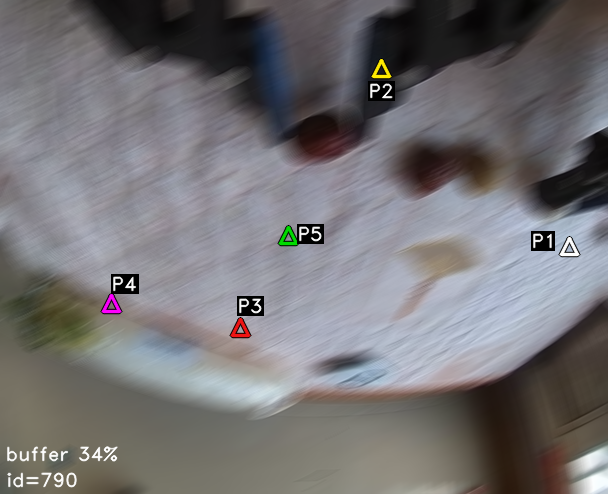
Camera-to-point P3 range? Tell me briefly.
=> Around 27.7 cm.
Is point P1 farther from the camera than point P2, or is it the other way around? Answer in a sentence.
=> Point P1 is further away.
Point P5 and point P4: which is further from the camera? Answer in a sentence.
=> The more distant is point P4.
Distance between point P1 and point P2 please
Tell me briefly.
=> Roughly 27.0 cm.
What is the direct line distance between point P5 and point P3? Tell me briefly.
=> Roughly 13.7 cm in a straight line.
